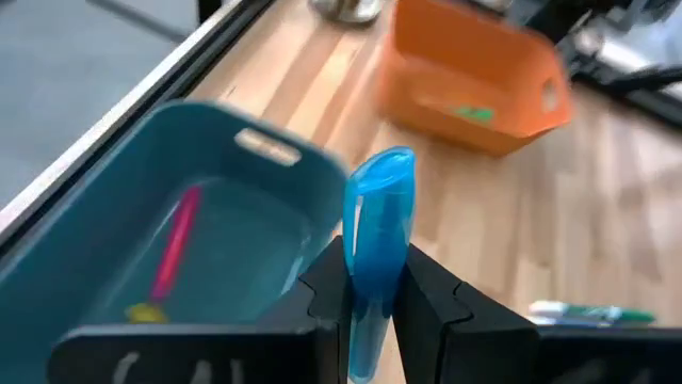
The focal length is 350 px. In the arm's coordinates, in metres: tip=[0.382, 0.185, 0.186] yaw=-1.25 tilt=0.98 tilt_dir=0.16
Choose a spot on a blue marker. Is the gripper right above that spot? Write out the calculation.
Blue marker: at (382, 180)
Where the gripper would land: (303, 357)
Error right in the image: about -0.012 m (measured in the arm's xy plane; from this camera angle, the point appears right of the landing spot)
Error up in the image: about -0.005 m (measured in the arm's xy plane; from this camera angle, the point appears above the landing spot)
Image right, in the arm's axes = (cos(yaw), sin(yaw)) = (cos(-1.25), sin(-1.25)) = (0.315, -0.949)
Image up, in the arm's axes = (-sin(yaw), cos(yaw)) = (0.949, 0.315)
Move = error right * image right + error up * image up = -0.012 * (0.315, -0.949) + (-0.005) * (0.949, 0.315) = (-0.009, 0.010) m
New position = tip + move = (0.382, 0.185) + (-0.009, 0.010) = (0.373, 0.195) m
Distance to move = sqrt((-0.009)^2 + 0.010^2) = 0.013 m
Lined up (within 0.02 m)? 0.013 < 0.02, so yes
